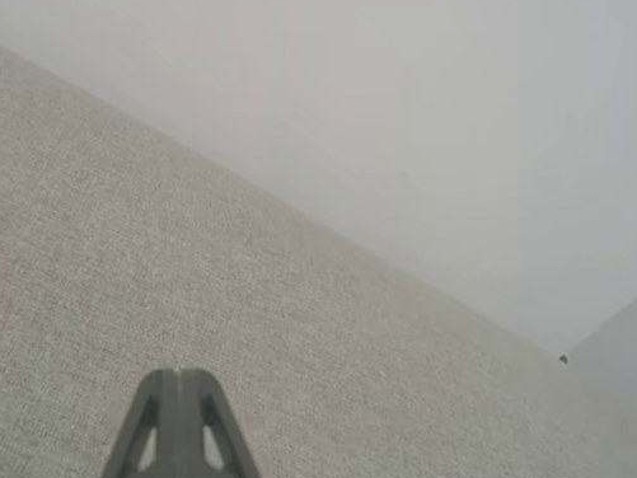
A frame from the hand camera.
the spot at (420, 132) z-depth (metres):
0.676
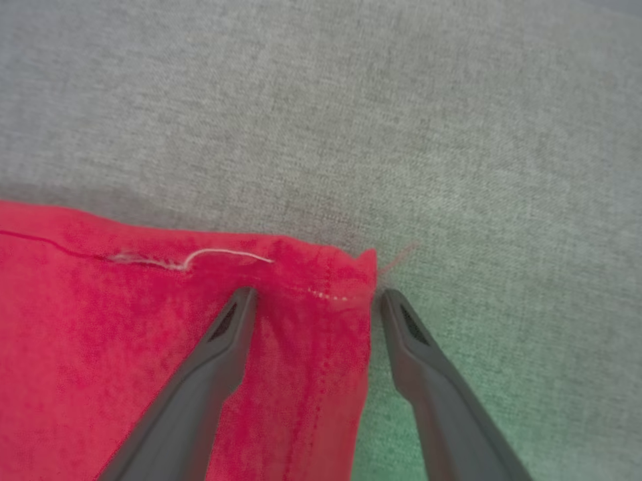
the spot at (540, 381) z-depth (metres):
0.114
